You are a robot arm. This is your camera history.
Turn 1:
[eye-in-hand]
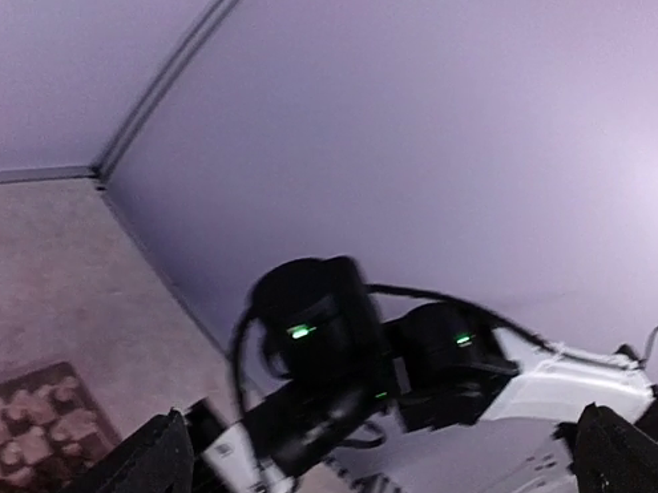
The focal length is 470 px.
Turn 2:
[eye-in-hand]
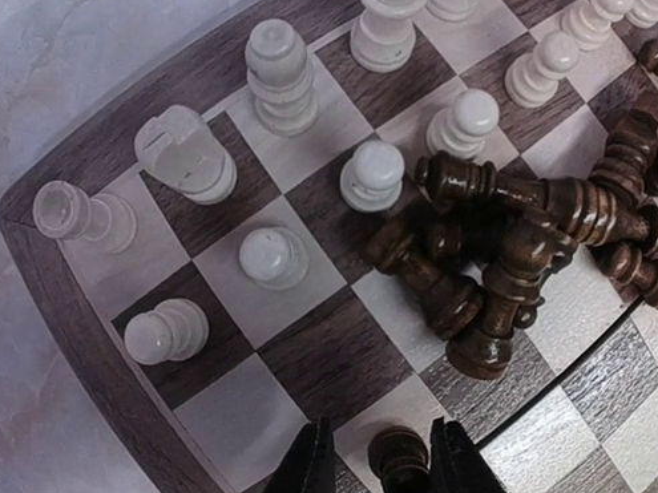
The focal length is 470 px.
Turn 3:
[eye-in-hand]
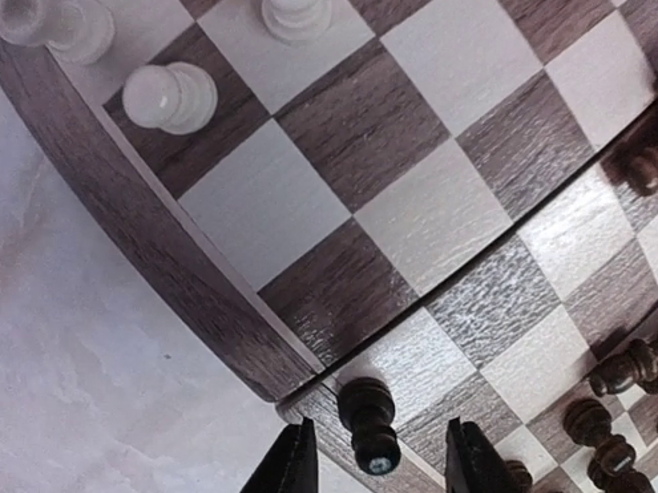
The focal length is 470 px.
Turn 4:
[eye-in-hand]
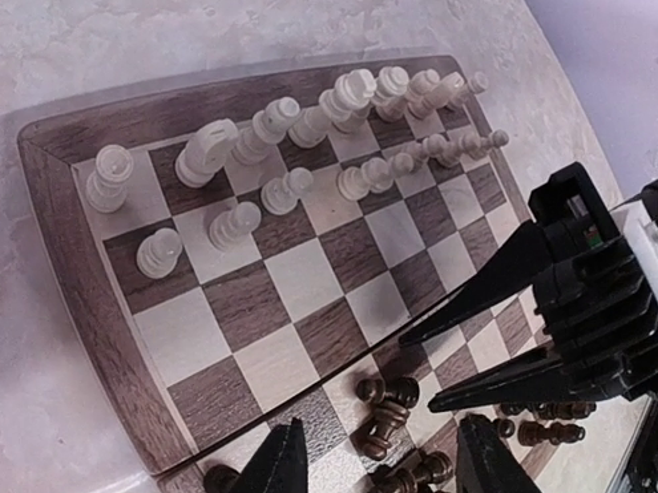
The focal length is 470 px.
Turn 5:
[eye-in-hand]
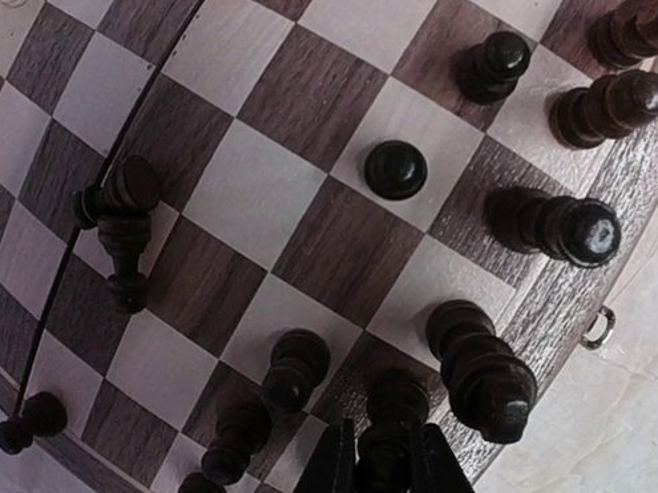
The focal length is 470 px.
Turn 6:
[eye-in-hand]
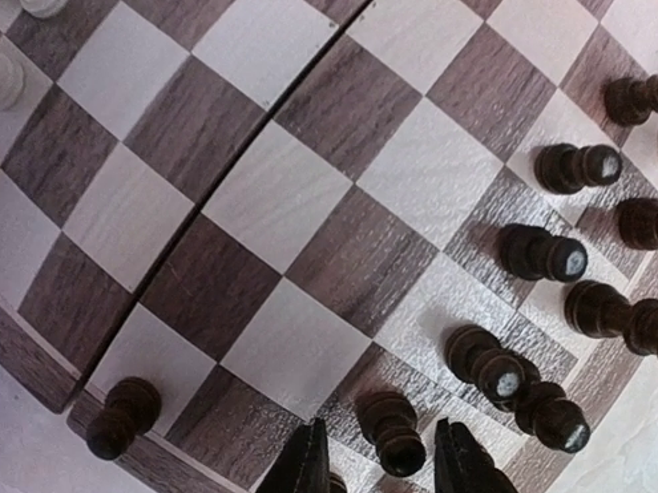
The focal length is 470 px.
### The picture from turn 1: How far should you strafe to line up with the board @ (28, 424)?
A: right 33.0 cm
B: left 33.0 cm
B: left 33.0 cm

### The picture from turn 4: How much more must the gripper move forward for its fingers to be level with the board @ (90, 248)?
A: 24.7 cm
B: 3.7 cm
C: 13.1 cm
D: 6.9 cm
D: 6.9 cm

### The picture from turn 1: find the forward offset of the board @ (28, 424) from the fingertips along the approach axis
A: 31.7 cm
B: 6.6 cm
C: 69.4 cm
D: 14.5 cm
D: 14.5 cm

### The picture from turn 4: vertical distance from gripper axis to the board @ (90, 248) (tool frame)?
up 0.7 cm

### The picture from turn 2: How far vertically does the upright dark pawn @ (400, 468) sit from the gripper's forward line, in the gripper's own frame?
down 0.6 cm

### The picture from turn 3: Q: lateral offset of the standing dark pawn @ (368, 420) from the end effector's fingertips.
left 0.3 cm

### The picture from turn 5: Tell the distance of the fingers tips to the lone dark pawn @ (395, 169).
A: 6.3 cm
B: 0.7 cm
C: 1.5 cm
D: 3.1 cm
A: 6.3 cm

